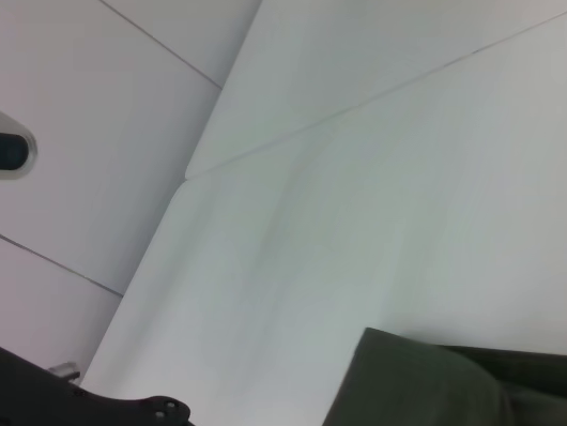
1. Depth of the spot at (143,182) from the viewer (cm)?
about 108.1 centimeters
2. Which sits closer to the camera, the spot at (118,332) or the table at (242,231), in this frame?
the table at (242,231)
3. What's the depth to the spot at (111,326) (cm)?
about 97.2 centimeters
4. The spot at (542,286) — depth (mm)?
about 368 millimeters
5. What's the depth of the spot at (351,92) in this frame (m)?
about 0.707 meters
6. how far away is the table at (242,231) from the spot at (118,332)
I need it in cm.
about 30.4 centimeters
